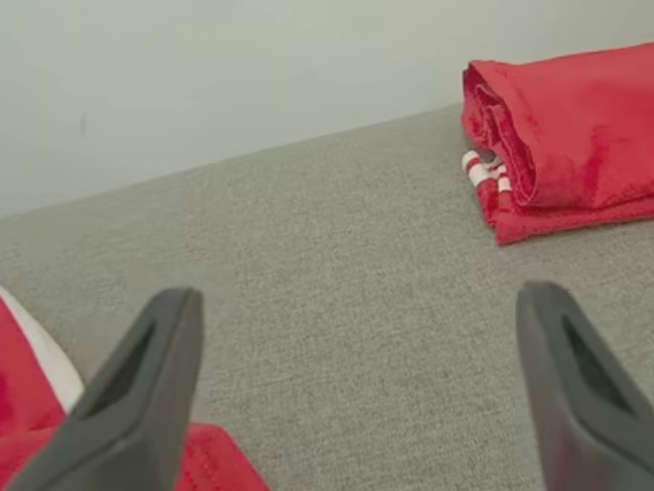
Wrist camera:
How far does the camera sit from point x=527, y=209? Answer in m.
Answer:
0.33 metres
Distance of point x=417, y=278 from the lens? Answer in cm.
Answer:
32 centimetres
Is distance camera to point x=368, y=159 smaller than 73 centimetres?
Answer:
yes
